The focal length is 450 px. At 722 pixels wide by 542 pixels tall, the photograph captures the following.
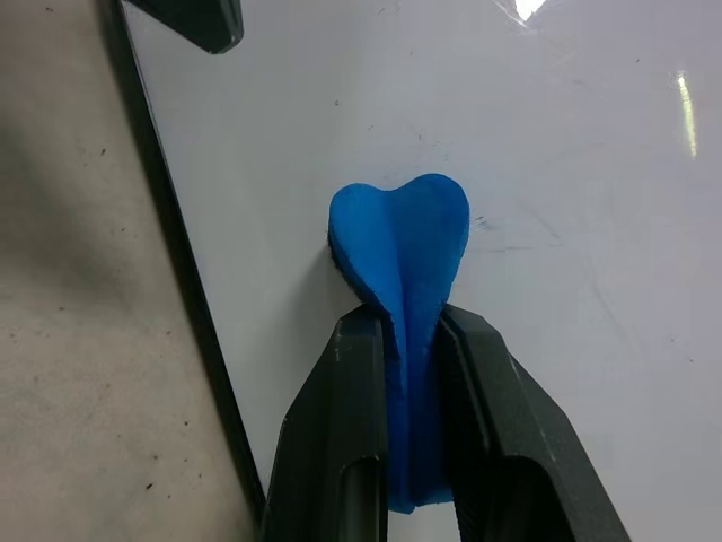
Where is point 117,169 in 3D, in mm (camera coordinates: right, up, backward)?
(-73, 31, -135)

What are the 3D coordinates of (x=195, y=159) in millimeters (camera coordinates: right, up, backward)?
(-48, 34, -135)

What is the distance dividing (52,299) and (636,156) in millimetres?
151

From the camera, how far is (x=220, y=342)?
0.13 meters

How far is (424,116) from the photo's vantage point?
4.90 inches

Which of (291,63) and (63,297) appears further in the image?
(291,63)

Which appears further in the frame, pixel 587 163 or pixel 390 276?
pixel 587 163

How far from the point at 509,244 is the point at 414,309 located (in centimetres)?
4.4

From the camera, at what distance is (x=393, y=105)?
126 millimetres

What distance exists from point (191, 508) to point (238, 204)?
8.4 cm

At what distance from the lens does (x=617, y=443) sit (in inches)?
4.36

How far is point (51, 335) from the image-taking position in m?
0.10

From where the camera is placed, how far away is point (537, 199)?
0.12m

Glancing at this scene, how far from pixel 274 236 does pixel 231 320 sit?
2.8 cm

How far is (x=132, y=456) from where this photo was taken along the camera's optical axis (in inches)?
4.28

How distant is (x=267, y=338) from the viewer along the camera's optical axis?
0.13m

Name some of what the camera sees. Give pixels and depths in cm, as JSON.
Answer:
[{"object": "squashed bright blue eraser", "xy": [401, 254], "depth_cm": 10.0}]

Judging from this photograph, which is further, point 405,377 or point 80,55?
point 80,55
